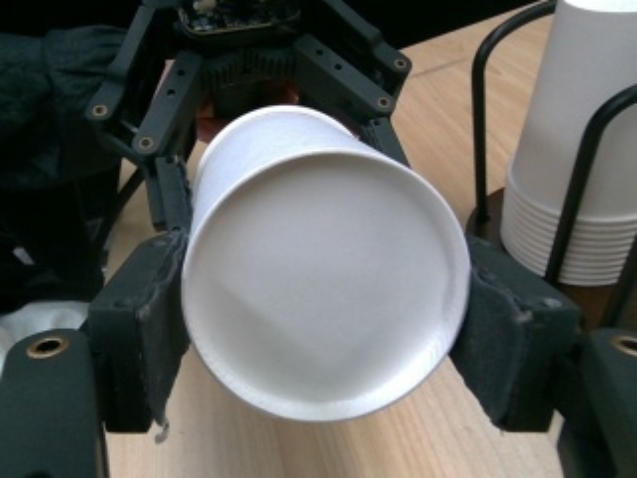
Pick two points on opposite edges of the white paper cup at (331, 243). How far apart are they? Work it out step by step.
Real size ≈ 5.1 cm
Opposite edges: (235, 392), (387, 158)
Size in the image = √((387 - 235)² + (392 - 158)²) = 279 px
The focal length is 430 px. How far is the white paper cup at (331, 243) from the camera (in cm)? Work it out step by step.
Depth = focal length × real size / size in the image = 430 × 5.1 / 279 = 7.9 cm
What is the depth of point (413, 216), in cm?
7.8
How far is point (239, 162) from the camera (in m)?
0.084
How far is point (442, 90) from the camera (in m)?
0.428
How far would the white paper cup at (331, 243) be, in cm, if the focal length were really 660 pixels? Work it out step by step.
Depth = focal length × real size / size in the image = 660 × 5.1 / 279 = 12.1 cm
